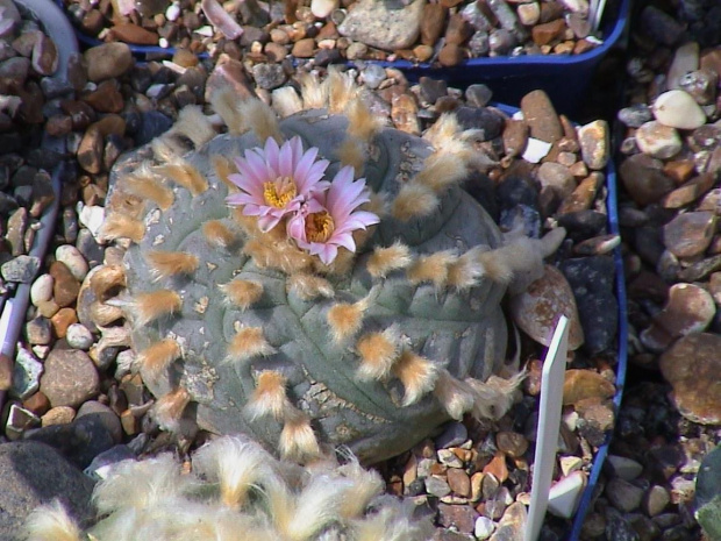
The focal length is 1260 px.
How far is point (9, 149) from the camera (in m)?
0.316
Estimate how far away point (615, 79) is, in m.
0.368
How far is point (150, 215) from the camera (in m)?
0.269
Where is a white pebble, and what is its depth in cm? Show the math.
Position in the image: (678, 111)
Endpoints: (654, 102), (705, 120)
Size in the image = √((705 − 654)² + (120 − 102)²) = 54 px
Actual size ≈ 1.4 cm
Depth = focal length × actual size / size in the image = 1260 × 1.4 / 54 = 32.7 cm
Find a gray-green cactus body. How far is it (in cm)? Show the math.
Position in the image: (305, 320)
Endpoints: (130, 292), (504, 320)
Size in the image = √((504 − 130)² + (320 − 292)²) = 375 px
Actual size ≈ 7.7 cm
Depth = focal length × actual size / size in the image = 1260 × 7.7 / 375 = 25.9 cm
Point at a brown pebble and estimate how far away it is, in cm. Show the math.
Position in the image: (541, 116)
Endpoints: (529, 92), (554, 142)
Size in the image = √((554 − 529)² + (142 − 92)²) = 56 px
Actual size ≈ 1.4 cm
Depth = focal length × actual size / size in the image = 1260 × 1.4 / 56 = 31.5 cm
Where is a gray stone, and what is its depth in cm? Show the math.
Position in the image: (26, 375)
Endpoints: (22, 399), (28, 351)
Size in the image = √((28 − 22)² + (399 − 351)²) = 48 px
Actual size ≈ 1.1 cm
Depth = focal length × actual size / size in the image = 1260 × 1.1 / 48 = 28.9 cm
